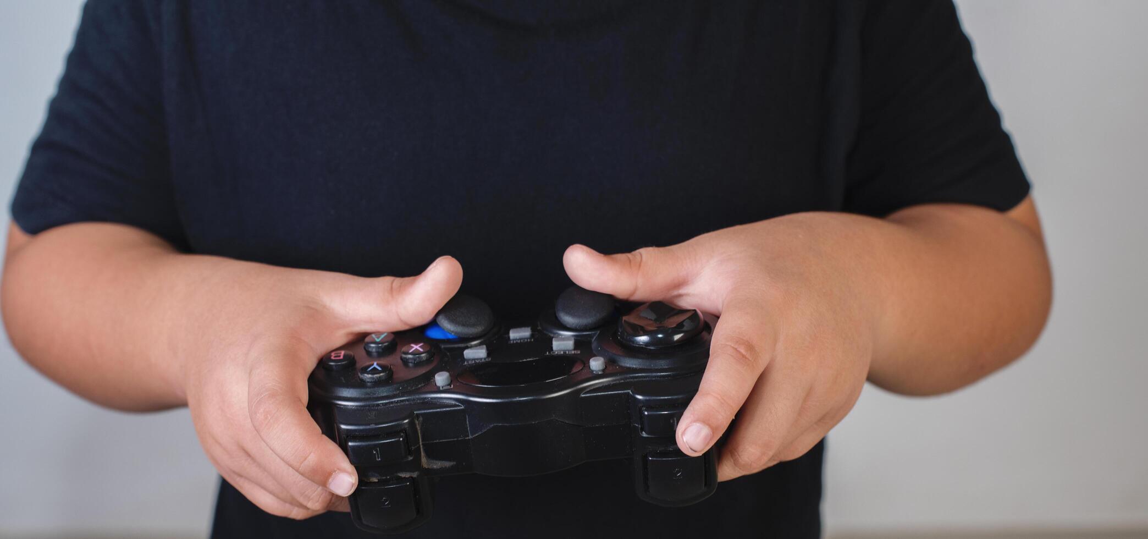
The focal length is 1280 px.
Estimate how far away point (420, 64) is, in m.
0.591
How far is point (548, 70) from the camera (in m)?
0.596
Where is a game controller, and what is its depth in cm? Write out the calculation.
Location: (514, 400)
Edge pixels: (318, 421), (700, 379)
Apparent size = √((700 − 318)² + (421 − 379)²) = 384 px
Real size ≈ 14.5 cm
Depth = focal length × real size / apparent size = 1280 × 14.5 / 384 = 48.3 cm
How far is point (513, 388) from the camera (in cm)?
47.9
